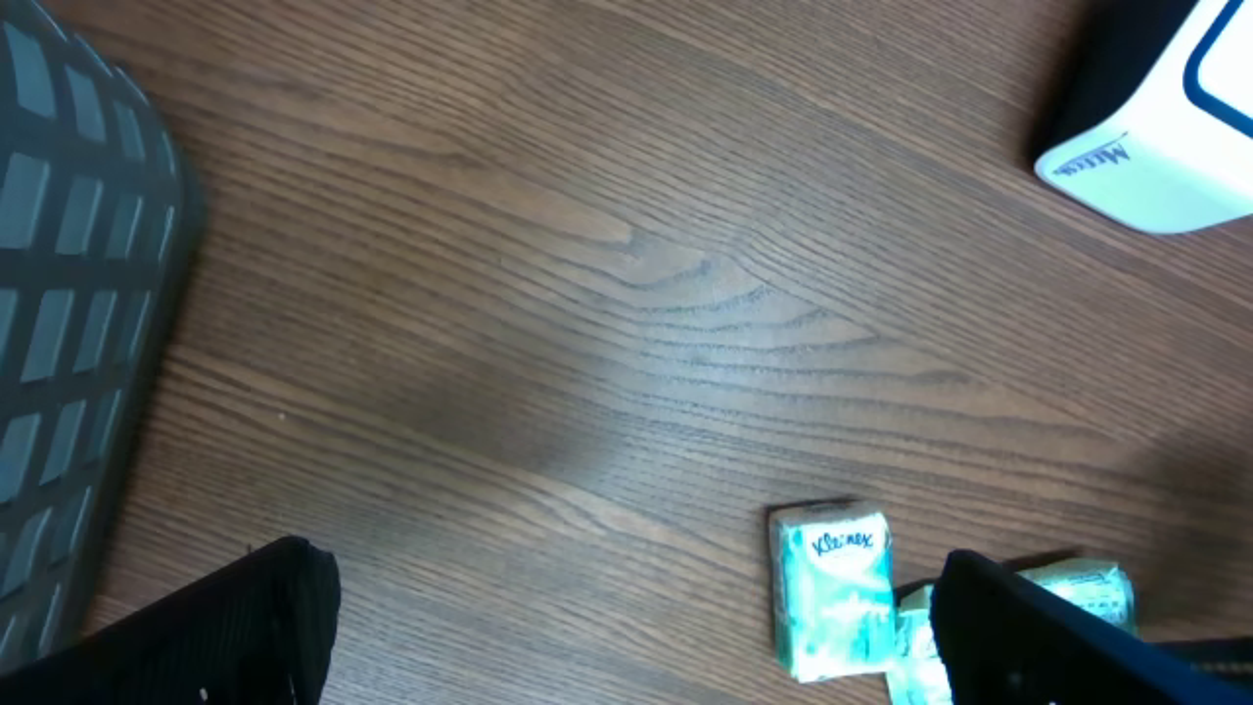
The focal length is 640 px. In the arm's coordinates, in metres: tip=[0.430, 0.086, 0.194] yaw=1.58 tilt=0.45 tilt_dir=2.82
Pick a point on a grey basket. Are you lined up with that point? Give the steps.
Grey basket: at (102, 208)
Spot straight below the gripper: (560, 413)
Error right in the image ≈ -0.138 m
Error up in the image ≈ 0.072 m
Image right, in the arm's axes = (cos(yaw), sin(yaw)) = (cos(1.58), sin(1.58)) = (-0.009, 1.000)
Image up, in the arm's axes = (-sin(yaw), cos(yaw)) = (-1.000, -0.009)
Move = error right * image right + error up * image up = -0.138 * (-0.009, 1.000) + 0.072 * (-1.000, -0.009) = (-0.071, -0.139) m
Target = tip + move = (0.430, 0.086) + (-0.071, -0.139) = (0.359, -0.053) m
Length of the move = sqrt((-0.071)^2 + (-0.139)^2) = 0.156 m
Lined up (within 0.02 m)? 0.156 >= 0.02, so no
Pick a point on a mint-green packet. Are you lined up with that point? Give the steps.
Mint-green packet: at (829, 537)
Spot straight below the gripper: (560, 413)
Error right in the image ≈ 0.120 m
Error up in the image ≈ -0.053 m
Image right, in the arm's axes = (cos(yaw), sin(yaw)) = (cos(1.58), sin(1.58)) = (-0.009, 1.000)
Image up, in the arm's axes = (-sin(yaw), cos(yaw)) = (-1.000, -0.009)
Move = error right * image right + error up * image up = 0.120 * (-0.009, 1.000) + (-0.053) * (-1.000, -0.009) = (0.052, 0.120) m
Target = tip + move = (0.430, 0.086) + (0.052, 0.120) = (0.482, 0.206) m
Length of the move = sqrt(0.052^2 + 0.120^2) = 0.131 m
Lined up (within 0.02 m)? 0.131 >= 0.02, so no
